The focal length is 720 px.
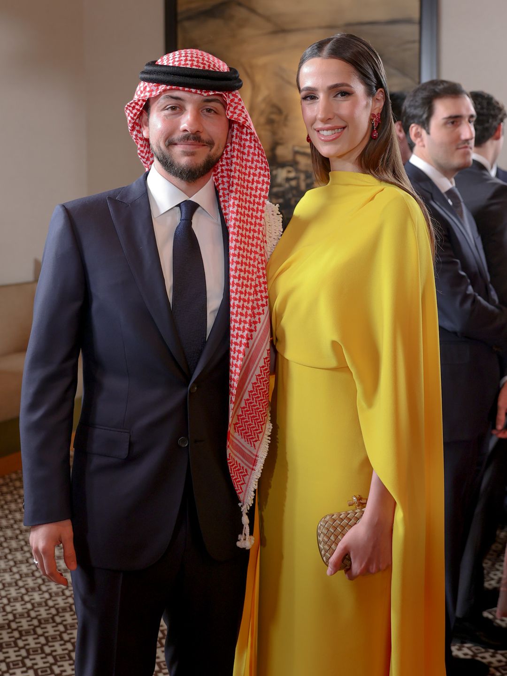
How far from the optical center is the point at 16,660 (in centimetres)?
260

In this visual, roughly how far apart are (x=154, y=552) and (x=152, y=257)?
65 centimetres

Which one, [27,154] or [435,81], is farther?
[27,154]

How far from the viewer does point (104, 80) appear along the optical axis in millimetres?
5773

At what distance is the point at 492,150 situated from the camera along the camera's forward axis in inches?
128

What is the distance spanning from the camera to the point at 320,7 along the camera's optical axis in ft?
16.4

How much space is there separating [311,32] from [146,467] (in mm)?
4317

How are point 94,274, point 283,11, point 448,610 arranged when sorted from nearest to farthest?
point 94,274 → point 448,610 → point 283,11

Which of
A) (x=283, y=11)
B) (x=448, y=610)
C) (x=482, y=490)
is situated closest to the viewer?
(x=448, y=610)

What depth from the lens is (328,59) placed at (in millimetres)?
1684

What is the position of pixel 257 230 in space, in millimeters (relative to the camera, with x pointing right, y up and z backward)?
(9, 255, -1693)

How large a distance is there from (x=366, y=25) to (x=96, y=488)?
14.0 feet

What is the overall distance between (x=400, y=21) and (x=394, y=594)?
422 centimetres

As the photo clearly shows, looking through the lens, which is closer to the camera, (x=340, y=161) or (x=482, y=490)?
(x=340, y=161)

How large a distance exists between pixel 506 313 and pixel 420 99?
885 millimetres

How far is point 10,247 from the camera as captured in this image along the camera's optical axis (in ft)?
17.7

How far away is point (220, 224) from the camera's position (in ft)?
5.58

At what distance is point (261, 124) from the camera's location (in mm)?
5242

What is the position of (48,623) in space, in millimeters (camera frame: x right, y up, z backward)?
(-823, -1144, -2867)

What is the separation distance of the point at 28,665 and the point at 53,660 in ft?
0.28

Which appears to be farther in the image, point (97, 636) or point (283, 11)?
point (283, 11)

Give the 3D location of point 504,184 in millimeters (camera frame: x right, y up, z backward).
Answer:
(1000, 613, -2854)

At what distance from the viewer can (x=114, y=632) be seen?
62.5 inches
